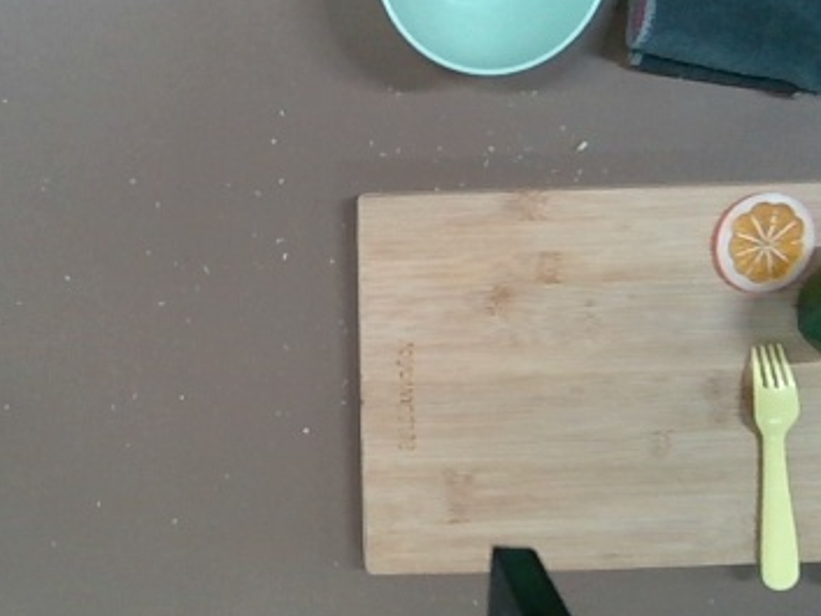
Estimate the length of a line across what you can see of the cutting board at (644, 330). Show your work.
Actual size ≈ 23.5 cm
Edge pixels: (641, 189), (651, 565)
Apparent size = sqrt((651 - 641)^2 + (565 - 189)^2) = 376 px
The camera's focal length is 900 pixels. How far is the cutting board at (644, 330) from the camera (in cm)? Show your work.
Depth = focal length * actual size / apparent size = 900 * 23.5 / 376 = 56.2 cm
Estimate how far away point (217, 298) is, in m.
0.544
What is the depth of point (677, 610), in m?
0.575
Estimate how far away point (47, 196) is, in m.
0.534
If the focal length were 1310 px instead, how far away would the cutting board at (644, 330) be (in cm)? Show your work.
Depth = focal length * actual size / apparent size = 1310 * 23.5 / 376 = 81.9 cm
